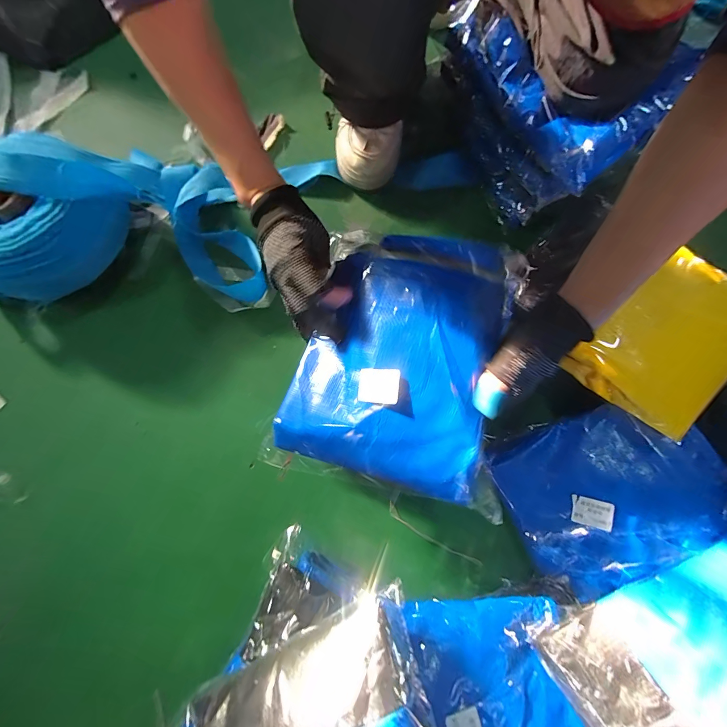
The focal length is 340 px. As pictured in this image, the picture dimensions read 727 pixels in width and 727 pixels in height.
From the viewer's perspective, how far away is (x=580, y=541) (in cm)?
39.0

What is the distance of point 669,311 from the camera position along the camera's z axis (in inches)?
14.90

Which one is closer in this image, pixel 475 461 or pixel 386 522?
pixel 475 461

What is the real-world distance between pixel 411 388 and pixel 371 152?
1.207 feet

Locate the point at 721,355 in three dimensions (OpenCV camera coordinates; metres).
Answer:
(0.384, -0.008, 0.363)

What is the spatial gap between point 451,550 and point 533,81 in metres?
0.590

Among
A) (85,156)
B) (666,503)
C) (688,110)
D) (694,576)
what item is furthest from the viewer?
(85,156)

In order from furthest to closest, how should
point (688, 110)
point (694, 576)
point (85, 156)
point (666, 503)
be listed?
1. point (85, 156)
2. point (666, 503)
3. point (694, 576)
4. point (688, 110)

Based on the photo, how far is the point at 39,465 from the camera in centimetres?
46.6

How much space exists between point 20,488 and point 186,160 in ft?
1.753

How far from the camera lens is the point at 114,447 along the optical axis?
0.465m

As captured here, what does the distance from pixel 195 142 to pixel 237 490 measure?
21.08 inches

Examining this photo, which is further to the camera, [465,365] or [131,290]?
[131,290]

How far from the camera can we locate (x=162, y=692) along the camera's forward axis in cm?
41.1

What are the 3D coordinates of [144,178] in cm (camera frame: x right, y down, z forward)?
(-32.6, -27.5, 50.5)

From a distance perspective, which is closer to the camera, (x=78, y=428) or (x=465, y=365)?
(x=465, y=365)

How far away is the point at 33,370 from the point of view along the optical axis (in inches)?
19.46

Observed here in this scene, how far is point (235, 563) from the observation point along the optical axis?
437 millimetres

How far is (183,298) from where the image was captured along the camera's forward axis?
1.658 ft

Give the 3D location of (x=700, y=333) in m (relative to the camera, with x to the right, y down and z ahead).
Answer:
(0.366, -0.033, 0.369)

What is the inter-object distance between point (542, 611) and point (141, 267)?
67.2 cm

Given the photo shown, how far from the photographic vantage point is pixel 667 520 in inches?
14.29

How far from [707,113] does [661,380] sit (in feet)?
0.811
